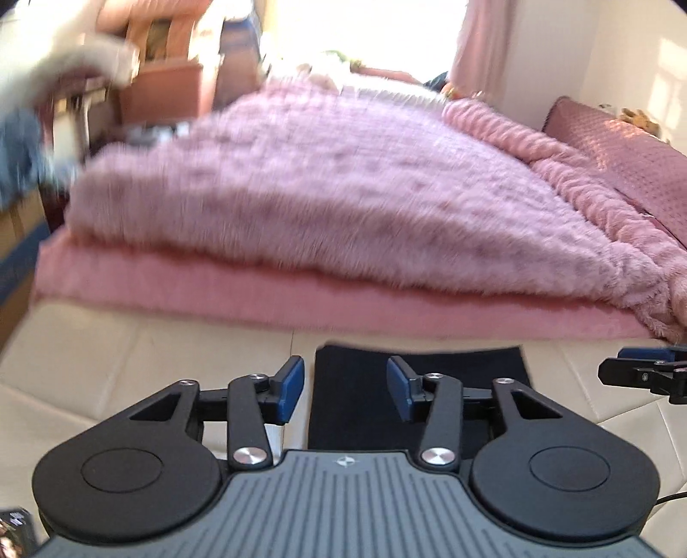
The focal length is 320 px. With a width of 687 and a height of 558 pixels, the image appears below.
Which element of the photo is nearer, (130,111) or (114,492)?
(114,492)

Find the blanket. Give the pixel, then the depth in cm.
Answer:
(344, 185), 43.1 cm

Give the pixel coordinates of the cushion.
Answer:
(142, 356)

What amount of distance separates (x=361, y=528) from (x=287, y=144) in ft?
2.46

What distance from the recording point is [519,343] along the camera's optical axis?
1.325 ft

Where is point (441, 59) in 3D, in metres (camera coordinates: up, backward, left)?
(1.695, -1.879, -0.730)

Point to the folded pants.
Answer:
(412, 365)

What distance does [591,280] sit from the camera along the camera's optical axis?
1.484 ft

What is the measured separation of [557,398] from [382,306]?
270mm

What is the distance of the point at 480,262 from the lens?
41.9cm

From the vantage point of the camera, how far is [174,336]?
1.106ft

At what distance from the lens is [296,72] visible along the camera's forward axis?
1.69 metres

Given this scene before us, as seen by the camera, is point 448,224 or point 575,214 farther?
point 575,214

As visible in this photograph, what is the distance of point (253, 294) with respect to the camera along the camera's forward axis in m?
0.39

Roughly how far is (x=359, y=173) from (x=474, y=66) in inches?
74.93

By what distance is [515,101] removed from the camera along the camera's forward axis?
179.7 cm

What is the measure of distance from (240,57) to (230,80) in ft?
0.54

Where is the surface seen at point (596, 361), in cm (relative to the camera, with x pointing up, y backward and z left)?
(-12.4, -38.5, -40.7)

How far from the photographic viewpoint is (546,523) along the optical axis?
3.4 centimetres

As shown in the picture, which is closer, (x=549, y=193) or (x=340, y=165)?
(x=340, y=165)
